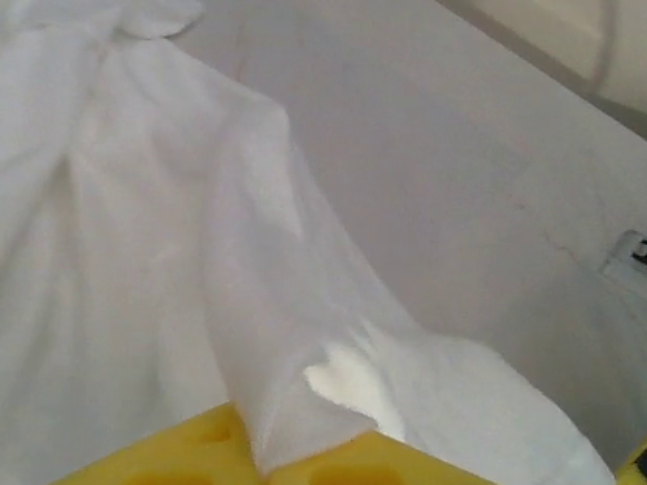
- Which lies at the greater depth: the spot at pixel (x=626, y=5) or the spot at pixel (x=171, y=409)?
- As for the spot at pixel (x=626, y=5) and the spot at pixel (x=171, y=409), the farther away is the spot at pixel (x=626, y=5).
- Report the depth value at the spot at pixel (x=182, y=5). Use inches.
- The depth of the spot at pixel (x=182, y=5) is 14.6 inches.
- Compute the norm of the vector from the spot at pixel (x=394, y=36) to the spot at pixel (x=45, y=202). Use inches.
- In the real scene, the spot at pixel (x=394, y=36) and the spot at pixel (x=45, y=202) are separated by 11.9 inches, point to point.
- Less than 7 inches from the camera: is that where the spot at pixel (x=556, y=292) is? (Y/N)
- N.
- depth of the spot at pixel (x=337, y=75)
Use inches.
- Measured from the camera, the spot at pixel (x=337, y=75) is 15.9 inches away.
